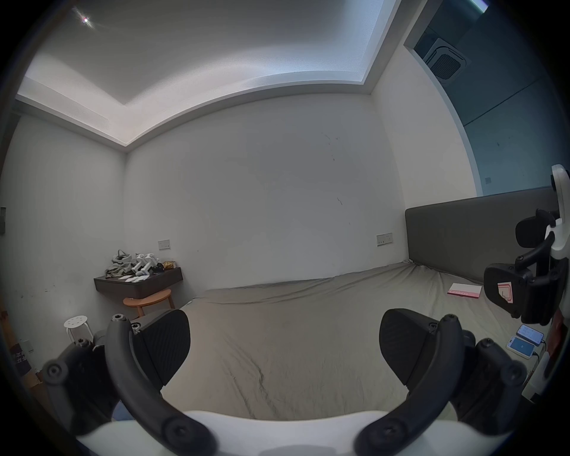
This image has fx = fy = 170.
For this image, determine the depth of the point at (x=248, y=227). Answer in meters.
1.452 m.
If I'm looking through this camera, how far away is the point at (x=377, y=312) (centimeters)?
71.7 cm.
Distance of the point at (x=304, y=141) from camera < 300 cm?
Yes.
